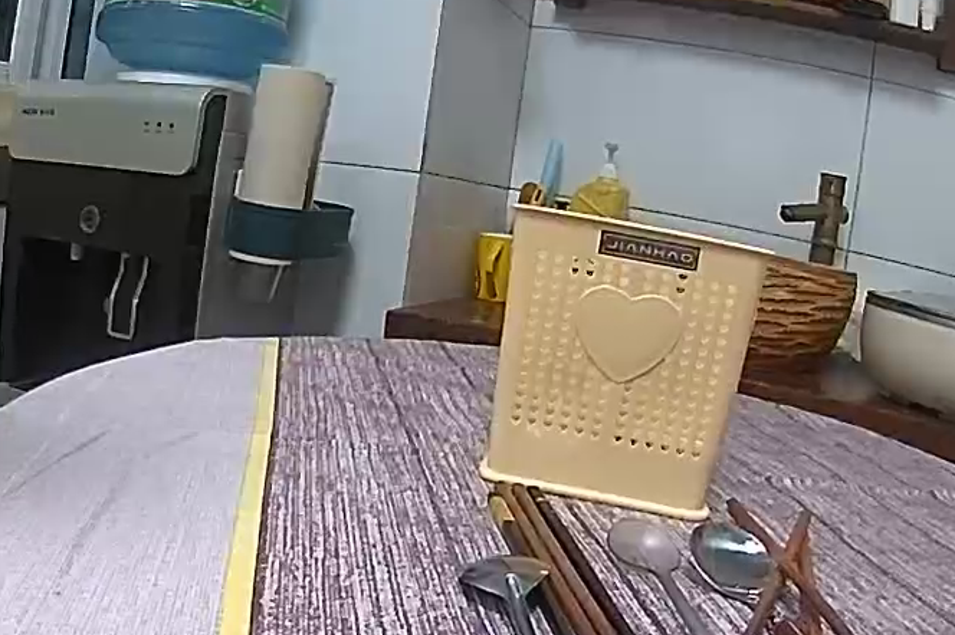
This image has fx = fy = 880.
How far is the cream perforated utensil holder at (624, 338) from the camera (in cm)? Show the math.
Actual span: about 13.0 cm
Edges: (502, 338), (736, 387)
Span in pixels = sqrt((736 - 502)^2 + (387 - 338)^2) = 239 px
Distance from the camera = focal length * actual span / span in pixels = 880 * 13.0 / 239 = 47.9 cm
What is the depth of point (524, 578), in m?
0.346
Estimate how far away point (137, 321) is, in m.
1.024
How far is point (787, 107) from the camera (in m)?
1.298
